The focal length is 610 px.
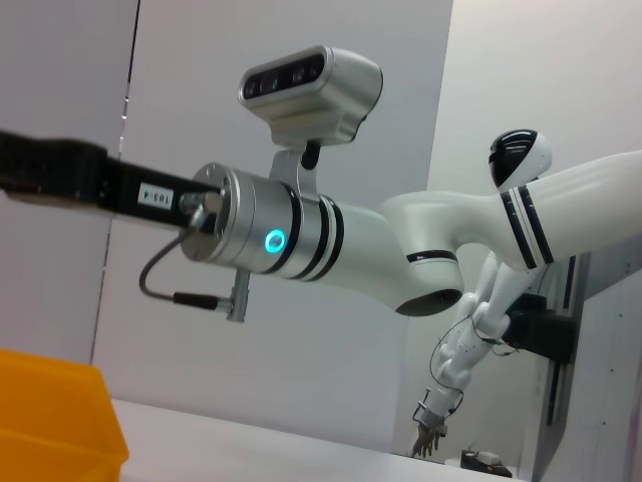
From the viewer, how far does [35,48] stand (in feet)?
2.442

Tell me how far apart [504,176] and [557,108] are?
0.612m

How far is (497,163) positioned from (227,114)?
4.630 feet

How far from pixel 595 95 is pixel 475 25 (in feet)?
1.773

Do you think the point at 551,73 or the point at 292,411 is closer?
the point at 292,411

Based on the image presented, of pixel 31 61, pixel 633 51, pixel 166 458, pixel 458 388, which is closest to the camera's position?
pixel 166 458

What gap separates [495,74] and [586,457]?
145.2cm

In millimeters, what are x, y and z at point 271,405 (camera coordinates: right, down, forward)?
(-54, 204, 773)

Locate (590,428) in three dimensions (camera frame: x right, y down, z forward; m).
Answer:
(0.837, 0.560, 1.872)

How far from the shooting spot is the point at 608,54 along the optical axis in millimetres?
2363

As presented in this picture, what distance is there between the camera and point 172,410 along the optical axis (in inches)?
31.09

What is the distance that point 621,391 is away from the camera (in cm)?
185.1

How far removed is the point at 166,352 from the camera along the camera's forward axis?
800 mm

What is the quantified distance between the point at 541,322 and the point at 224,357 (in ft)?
4.456

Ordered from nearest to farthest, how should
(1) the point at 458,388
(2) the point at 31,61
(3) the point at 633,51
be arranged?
(2) the point at 31,61 < (1) the point at 458,388 < (3) the point at 633,51

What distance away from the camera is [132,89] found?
812 mm

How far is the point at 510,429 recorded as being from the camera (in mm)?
2431

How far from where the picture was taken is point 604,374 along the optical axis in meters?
1.856

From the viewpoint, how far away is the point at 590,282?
72.95 inches

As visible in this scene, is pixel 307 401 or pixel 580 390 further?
pixel 580 390

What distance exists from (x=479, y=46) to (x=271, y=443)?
2.163 meters

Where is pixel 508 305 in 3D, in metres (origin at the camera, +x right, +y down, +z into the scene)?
(0.575, 0.184, 1.821)

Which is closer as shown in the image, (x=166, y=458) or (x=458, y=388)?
(x=166, y=458)
